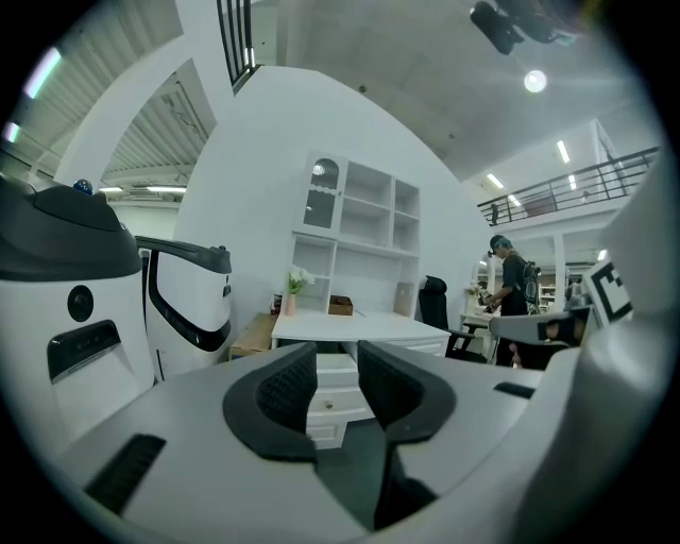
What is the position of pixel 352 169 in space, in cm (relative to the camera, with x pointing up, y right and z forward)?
(78.3, 10.9, 113.3)

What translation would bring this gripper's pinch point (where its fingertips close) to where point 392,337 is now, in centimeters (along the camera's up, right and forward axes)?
(-27.0, 25.0, 59.6)

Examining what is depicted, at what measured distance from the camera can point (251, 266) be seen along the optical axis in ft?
3.56

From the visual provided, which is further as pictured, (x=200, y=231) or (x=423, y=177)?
(x=423, y=177)

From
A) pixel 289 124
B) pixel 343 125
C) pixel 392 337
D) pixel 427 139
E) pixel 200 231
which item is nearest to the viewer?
pixel 392 337

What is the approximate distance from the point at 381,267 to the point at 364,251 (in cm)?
23.3

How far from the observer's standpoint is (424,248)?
1515mm

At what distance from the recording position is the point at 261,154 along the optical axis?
1.09 meters

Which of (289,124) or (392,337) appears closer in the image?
(392,337)

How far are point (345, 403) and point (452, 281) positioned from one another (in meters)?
1.81

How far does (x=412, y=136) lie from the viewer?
1.56 metres

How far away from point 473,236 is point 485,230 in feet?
1.43

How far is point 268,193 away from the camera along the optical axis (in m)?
1.12

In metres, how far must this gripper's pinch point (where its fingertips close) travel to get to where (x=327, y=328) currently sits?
0.67

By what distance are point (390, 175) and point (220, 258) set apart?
130.3cm

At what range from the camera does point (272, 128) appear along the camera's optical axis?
1.10m

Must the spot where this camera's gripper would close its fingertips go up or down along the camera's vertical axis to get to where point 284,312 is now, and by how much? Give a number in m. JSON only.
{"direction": "down", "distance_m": 0.199}

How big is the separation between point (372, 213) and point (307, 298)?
0.84 m

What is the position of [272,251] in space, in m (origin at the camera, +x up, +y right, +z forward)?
(0.133, -0.485, 1.128)

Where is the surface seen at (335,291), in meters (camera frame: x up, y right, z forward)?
(-0.175, -0.024, 1.245)

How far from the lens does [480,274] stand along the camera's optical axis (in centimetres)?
181.4

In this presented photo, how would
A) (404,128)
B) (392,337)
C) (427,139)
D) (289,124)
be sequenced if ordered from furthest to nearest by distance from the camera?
(427,139)
(404,128)
(289,124)
(392,337)

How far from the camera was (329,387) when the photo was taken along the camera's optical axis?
40.6cm

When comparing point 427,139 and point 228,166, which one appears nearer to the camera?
point 228,166

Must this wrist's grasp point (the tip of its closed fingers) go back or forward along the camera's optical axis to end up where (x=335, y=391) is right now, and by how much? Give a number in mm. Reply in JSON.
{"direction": "forward", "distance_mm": 293}

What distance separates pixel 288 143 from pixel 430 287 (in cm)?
182.8

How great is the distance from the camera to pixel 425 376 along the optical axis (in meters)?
0.06
